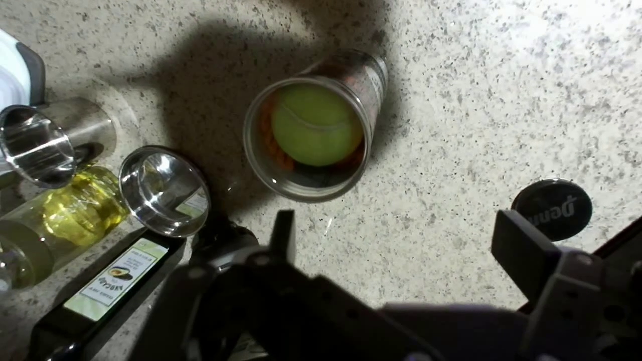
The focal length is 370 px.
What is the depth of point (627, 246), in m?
0.41
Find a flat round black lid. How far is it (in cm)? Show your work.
Position in the image: (554, 208)
Opposite edges: (529, 185), (584, 227)
Size in pixels = √((584 - 529)² + (227 - 185)²) = 69 px
Real size ≈ 7.8 cm
Distance = focal length × real size / size in pixels = 370 × 7.8 / 69 = 41.8 cm
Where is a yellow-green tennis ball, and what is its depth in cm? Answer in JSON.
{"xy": [315, 125], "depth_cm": 22.7}
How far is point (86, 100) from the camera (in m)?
0.48
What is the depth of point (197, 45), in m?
0.42
